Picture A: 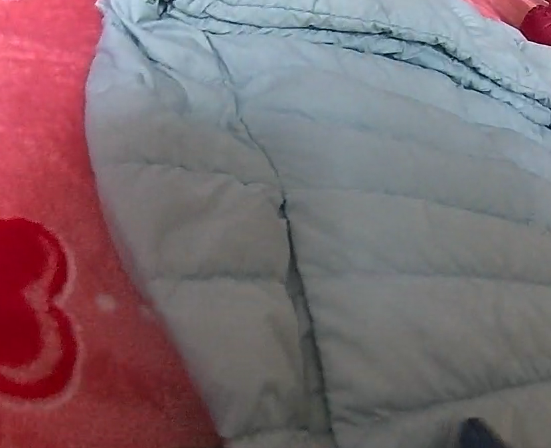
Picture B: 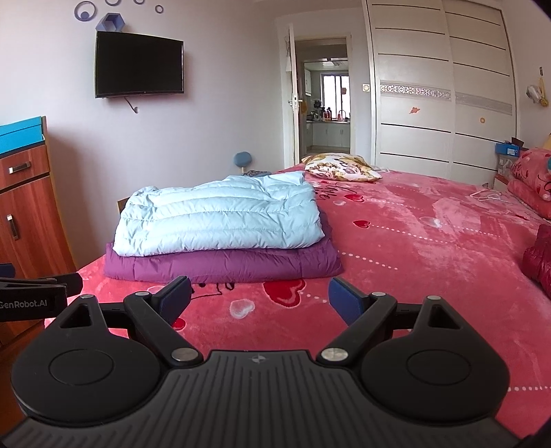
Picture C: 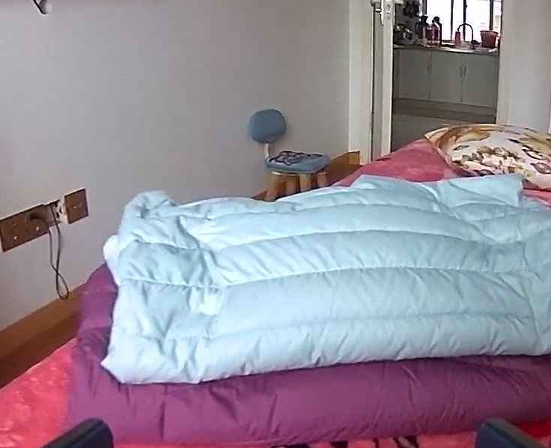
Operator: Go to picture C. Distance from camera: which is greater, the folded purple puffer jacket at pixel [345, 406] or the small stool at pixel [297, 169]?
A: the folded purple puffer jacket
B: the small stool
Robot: B
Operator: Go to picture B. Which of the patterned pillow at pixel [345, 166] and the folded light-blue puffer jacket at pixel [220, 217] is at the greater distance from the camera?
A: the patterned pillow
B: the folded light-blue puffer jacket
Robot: A
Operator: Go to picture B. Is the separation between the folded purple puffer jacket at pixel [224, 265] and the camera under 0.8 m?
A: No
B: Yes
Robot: B
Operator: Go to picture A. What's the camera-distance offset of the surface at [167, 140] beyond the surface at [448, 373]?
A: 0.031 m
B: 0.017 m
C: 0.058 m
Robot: A
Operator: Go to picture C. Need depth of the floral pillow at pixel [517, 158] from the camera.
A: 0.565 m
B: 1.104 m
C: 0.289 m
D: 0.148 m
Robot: B
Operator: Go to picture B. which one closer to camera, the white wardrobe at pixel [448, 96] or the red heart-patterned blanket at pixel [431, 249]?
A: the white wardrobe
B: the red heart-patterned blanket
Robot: B
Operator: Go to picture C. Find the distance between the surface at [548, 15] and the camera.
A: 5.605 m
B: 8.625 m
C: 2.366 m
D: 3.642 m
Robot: C
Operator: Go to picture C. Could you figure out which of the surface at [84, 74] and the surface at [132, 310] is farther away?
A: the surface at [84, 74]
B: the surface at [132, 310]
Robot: A
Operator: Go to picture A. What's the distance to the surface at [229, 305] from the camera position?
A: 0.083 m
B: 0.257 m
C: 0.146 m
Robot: C
